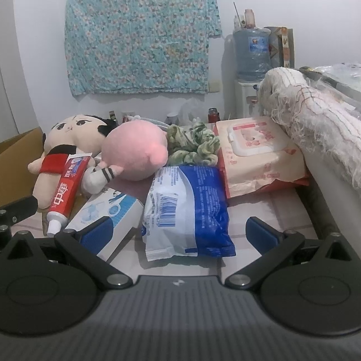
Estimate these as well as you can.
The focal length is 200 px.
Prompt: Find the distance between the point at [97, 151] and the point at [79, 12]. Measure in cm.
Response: about 176.2 cm

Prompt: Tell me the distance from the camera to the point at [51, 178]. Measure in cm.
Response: about 29.9 cm

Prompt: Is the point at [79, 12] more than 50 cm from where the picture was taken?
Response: yes

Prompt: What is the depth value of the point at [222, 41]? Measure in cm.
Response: about 136.6 cm

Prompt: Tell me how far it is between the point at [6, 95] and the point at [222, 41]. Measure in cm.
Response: about 173.5 cm

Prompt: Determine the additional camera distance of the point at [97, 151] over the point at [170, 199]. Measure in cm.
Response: about 15.7 cm

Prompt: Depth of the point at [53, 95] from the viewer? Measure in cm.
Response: about 131.3 cm

